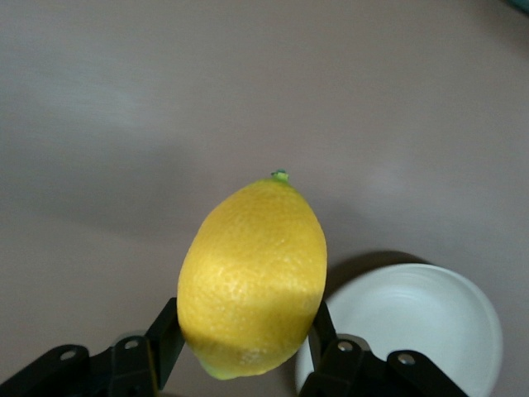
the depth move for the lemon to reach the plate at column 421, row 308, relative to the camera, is farther
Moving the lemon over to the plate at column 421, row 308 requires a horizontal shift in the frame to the right.
